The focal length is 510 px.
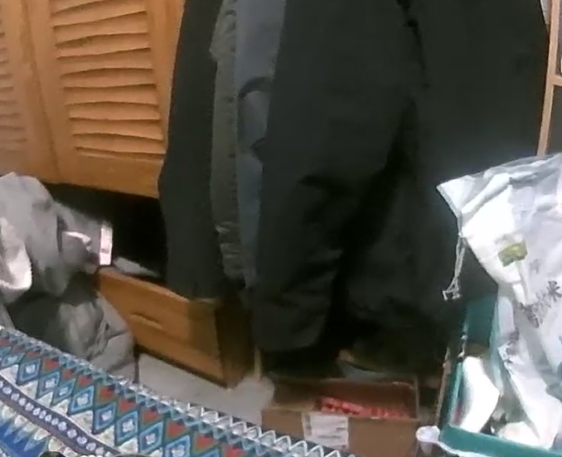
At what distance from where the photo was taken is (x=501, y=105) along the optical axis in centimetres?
63.5

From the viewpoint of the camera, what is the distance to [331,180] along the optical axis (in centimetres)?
58.6

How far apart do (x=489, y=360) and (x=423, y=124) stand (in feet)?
1.046

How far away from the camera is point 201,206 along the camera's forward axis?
0.735 m

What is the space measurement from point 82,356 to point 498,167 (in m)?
0.853

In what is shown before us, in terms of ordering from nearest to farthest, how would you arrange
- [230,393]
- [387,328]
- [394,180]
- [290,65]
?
[290,65]
[394,180]
[387,328]
[230,393]

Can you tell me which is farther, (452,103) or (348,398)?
(348,398)

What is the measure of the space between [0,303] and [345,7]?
0.638 m

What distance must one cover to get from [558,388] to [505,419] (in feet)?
0.263

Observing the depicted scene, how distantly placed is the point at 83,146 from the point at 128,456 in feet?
2.172

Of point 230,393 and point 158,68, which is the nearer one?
point 158,68

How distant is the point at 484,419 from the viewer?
0.566m

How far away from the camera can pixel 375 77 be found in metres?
0.567

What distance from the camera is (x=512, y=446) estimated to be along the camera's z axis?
0.492 meters

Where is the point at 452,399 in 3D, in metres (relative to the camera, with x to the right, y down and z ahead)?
(0.203, 0.191, 0.548)

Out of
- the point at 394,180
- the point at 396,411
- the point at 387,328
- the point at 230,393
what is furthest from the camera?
the point at 230,393

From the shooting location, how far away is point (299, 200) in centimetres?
59.9

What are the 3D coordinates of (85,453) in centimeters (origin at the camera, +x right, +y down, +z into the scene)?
(-21.6, 24.1, 49.3)

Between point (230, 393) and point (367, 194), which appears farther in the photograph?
point (230, 393)

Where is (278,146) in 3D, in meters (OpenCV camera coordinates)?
(-0.002, -0.097, 0.600)

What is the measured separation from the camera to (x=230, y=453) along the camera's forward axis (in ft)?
1.565

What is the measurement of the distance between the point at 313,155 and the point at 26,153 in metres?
0.745

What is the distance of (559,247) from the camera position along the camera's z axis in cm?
60.1
